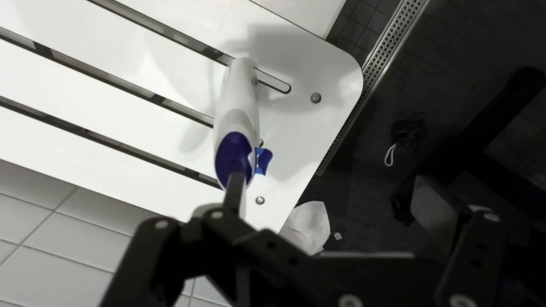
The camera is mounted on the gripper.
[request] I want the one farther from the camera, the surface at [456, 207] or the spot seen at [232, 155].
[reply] spot seen at [232, 155]
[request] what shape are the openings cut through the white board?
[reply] They're long, narrow slots with rounded ends.
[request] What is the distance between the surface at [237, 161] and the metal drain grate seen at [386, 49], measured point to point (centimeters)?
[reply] 83.4
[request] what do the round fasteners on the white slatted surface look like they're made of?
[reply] metal
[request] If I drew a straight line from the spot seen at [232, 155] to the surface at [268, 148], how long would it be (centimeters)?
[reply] 24.9
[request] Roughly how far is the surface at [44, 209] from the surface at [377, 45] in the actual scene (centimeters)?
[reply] 87.1
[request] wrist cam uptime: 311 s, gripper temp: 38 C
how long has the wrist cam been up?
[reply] The wrist cam has been up for 311 s.
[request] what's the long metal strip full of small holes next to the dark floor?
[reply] a drain grate
